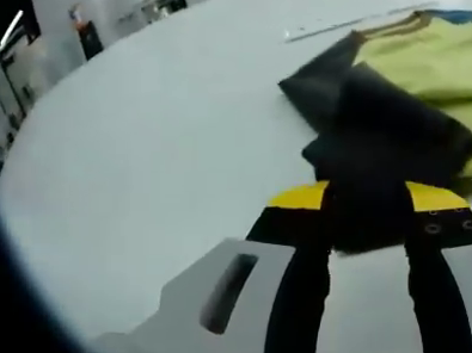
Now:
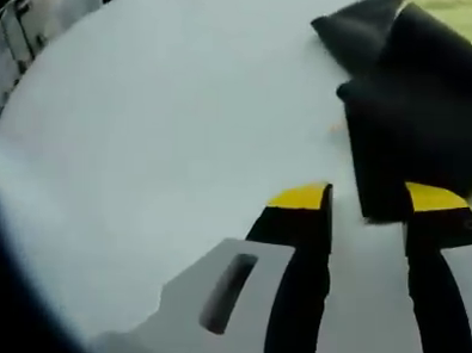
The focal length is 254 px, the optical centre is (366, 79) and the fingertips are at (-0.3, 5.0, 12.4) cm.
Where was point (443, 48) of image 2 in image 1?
[387, 104]
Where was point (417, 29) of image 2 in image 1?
[359, 90]
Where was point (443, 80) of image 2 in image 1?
[387, 135]
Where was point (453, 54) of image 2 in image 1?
[396, 108]
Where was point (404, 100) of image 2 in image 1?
[359, 158]
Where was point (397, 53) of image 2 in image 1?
[346, 115]
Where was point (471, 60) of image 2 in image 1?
[410, 112]
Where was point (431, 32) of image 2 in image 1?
[372, 91]
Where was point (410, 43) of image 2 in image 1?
[359, 103]
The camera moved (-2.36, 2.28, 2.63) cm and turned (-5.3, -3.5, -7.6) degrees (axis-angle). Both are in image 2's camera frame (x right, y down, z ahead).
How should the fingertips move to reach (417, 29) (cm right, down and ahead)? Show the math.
In image 1: (359, 90)
Lens distortion: small
With the camera's turn undone = (359, 90) rotated by (5.3, 3.5, 7.6) degrees = (375, 67)
Shift in x = 375 − 417 = -42 px
Pixels from centre = 375 − 366 = 9 px
Depth = (focal length × move right − pixels from centre × move ahead) / shift = (254 × (-2.36) − 9 × 2.63) / (-42) = (-599.44 − 23.67) / (-42) = -623.11 / (-42) = 14.8 cm
Right of the camera ≈ 3.1 cm
Down from the camera ≈ -3.0 cm
From the fingertips = (right, down, depth) − fingertips = (3.1, -3.0, 14.8) − (-0.3, 5.0, 12.4) = (3.4, -8.0, 2.4) cm
Between the fingers? no
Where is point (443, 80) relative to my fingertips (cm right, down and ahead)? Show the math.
In image 1: (387, 135)
Lens distortion: small
With the camera's turn undone = (387, 135) rotated by (5.3, 3.5, 7.6) degrees = (396, 114)
Shift in x = 396 − 443 = -47 px
Pixels from centre = 396 − 366 = 30 px
Depth = (focal length × move right − pixels from centre × move ahead) / shift = (254 × (-2.36) − 30 × 2.63) / (-47) = (-599.44 − 78.9) / (-47) = -678.34 / (-47) = 14.4 cm
Right of the camera = (x − centre x) × depth / focal length = (443 − 366) × 14.4 / 254 = 4.4 cm
Down from the camera = (y − centre y) × depth / focal length = (80 − 79) × 14.4 / 254 = 0.1 cm
From the fingertips = (right, down, depth) − fingertips = (4.4, 0.1, 14.4) − (-0.3, 5.0, 12.4) = (4.7, -4.9, 2.0) cm
Between the fingers? no
